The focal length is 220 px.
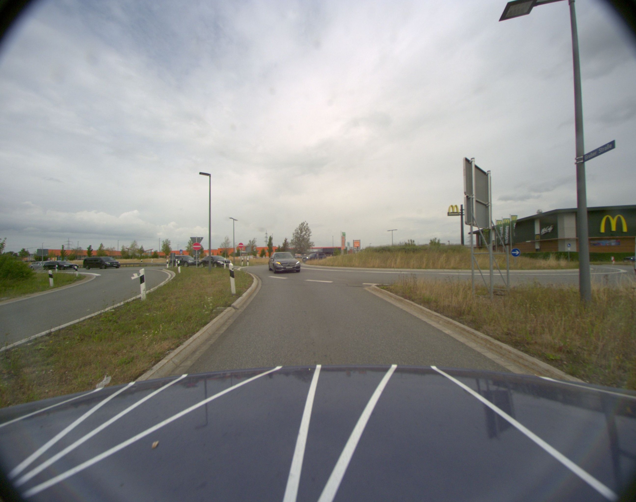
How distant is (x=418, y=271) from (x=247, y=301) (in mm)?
11432

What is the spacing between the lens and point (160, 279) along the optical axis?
15.1 m

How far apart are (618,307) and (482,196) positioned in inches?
149

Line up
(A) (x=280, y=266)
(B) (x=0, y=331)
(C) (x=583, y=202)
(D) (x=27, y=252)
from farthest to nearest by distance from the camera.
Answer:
1. (D) (x=27, y=252)
2. (A) (x=280, y=266)
3. (B) (x=0, y=331)
4. (C) (x=583, y=202)

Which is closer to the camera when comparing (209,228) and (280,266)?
(280,266)

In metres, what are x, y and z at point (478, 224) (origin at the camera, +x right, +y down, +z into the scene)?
(4.13, -0.75, 5.77)

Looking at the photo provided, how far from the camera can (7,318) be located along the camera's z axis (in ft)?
22.4

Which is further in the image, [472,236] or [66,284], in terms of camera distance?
[66,284]

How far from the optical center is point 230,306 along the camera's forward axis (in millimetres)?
5618

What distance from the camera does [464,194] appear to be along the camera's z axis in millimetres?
5148

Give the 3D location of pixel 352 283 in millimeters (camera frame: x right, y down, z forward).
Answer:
(1552, 1430, 10488)

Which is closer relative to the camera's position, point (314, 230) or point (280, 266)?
point (280, 266)

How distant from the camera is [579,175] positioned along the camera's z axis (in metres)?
4.68

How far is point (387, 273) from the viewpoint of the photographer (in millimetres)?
14322

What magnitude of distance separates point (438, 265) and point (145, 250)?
85.0m

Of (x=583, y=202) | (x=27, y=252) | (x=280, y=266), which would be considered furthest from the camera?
(x=27, y=252)

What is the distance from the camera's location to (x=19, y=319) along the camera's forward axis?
6.51 metres

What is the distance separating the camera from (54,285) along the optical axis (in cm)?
1354

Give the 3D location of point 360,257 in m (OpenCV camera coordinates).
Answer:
(4.17, 0.46, 22.73)

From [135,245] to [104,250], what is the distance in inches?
875

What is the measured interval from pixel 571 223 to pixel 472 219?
54953 millimetres

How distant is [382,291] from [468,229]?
11.6 ft

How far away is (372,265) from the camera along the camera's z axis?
704 inches
